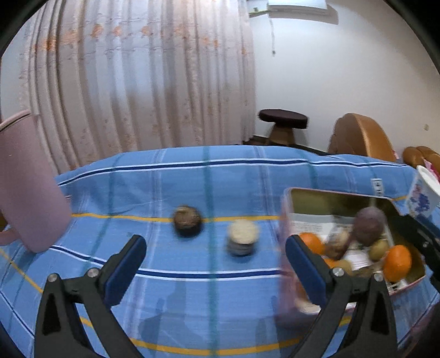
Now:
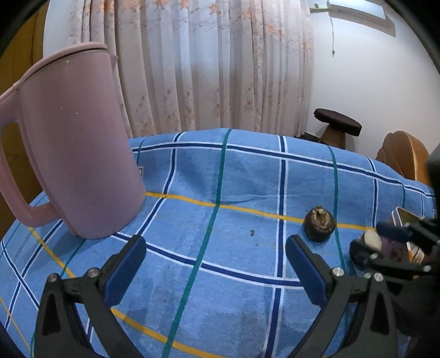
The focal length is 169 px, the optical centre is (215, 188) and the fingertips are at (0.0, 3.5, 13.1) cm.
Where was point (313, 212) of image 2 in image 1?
[176, 211]
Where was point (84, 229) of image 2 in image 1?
[33, 245]
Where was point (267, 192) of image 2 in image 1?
[144, 200]
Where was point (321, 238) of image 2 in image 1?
[190, 233]
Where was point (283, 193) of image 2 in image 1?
[156, 199]
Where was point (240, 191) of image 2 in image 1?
[125, 203]
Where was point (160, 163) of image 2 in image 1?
[80, 190]
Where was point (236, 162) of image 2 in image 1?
[119, 179]
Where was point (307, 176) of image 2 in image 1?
[175, 180]
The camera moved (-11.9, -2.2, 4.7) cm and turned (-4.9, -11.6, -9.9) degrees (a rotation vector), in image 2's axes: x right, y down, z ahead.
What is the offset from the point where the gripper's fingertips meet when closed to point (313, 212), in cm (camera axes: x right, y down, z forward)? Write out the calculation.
Match in image 1: (176, 211)
Lens distortion: too large to triangulate
Estimated depth ≈ 16.5 cm
Right of the camera ≈ 11.0 cm
Down from the camera ≈ 2.7 cm
Offset = (right, down, depth) - fingertips = (11.0, 2.7, 16.5) - (0.0, 3.5, 13.1) = (11.0, -0.8, 3.4) cm
Would closing now pinch that exact spot? no
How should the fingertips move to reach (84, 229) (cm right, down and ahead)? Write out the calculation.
Match in image 1: (33, 245)
Lens distortion: too large to triangulate
Estimated depth ≈ 15.6 cm
Right of the camera ≈ -16.0 cm
Down from the camera ≈ 5.0 cm
Offset = (right, down, depth) - fingertips = (-16.0, 5.0, 15.6) - (0.0, 3.5, 13.1) = (-16.0, 1.5, 2.5) cm
Would closing now pinch that exact spot? no
